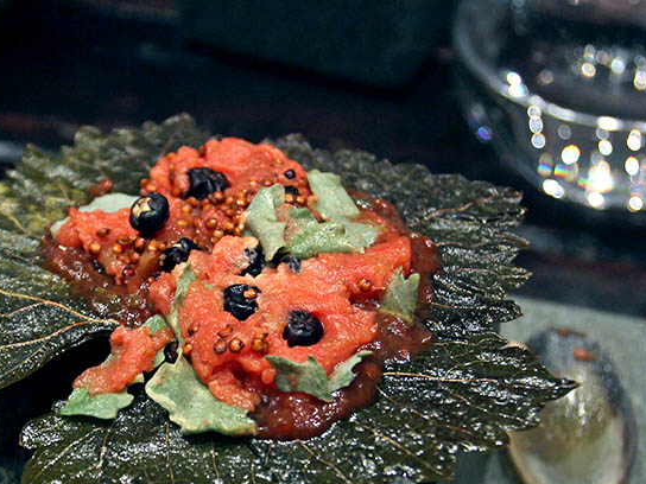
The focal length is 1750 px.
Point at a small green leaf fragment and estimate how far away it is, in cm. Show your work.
Pixel: (195, 402)
Edges: (152, 376), (252, 434)
Size in the image = √((252 - 152)² + (434 - 376)²) = 116 px
True size ≈ 1.7 cm
Depth = focal length · true size / size in the image = 1750 · 1.7 / 116 = 25.6 cm
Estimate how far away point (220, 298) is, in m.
0.265
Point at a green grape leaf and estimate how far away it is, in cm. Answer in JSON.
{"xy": [141, 449], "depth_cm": 26.1}
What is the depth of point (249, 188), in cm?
28.6
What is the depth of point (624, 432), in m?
0.316
